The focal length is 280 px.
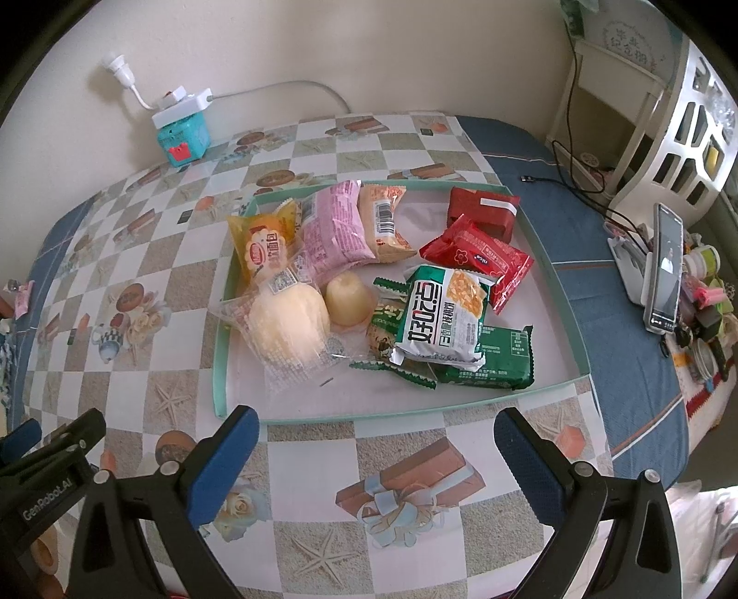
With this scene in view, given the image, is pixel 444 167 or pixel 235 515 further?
pixel 444 167

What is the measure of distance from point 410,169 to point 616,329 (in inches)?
12.35

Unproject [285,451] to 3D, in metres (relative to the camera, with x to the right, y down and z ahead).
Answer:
(-0.063, 0.090, 0.180)

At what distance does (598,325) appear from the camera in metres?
0.229

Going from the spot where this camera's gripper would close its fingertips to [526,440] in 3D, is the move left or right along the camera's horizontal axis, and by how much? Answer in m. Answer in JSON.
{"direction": "right", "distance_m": 0.049}

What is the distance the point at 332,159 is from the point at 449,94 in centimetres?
29.6

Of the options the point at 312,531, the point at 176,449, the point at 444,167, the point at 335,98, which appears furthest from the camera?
the point at 335,98

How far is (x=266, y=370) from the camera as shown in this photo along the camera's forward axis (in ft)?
0.653

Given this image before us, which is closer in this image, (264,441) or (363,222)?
(264,441)

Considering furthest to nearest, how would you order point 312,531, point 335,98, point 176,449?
point 335,98
point 176,449
point 312,531

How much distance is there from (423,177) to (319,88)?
0.925ft

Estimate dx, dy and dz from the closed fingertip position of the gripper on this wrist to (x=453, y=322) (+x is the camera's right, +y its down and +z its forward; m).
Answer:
(0.047, -0.038, 0.038)

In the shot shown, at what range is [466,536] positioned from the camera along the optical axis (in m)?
0.147

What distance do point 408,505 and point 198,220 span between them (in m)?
0.373

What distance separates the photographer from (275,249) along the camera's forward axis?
198mm

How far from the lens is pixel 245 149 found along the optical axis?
364mm

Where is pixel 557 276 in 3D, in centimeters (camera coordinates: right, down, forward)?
(16.7, -4.4, 21.7)

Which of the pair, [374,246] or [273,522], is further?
[374,246]

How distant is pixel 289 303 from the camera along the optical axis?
0.552ft

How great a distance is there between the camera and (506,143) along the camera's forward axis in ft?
1.252

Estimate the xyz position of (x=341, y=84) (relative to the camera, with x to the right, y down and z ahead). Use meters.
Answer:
(-0.057, -0.421, 0.359)

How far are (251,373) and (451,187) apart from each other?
0.270m

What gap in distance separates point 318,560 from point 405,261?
9.96 inches

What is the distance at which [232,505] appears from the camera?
157mm

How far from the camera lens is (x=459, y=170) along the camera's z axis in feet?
1.066

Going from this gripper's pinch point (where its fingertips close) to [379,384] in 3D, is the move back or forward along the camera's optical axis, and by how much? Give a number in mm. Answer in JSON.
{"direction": "forward", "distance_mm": 74}

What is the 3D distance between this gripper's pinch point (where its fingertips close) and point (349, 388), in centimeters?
7.5
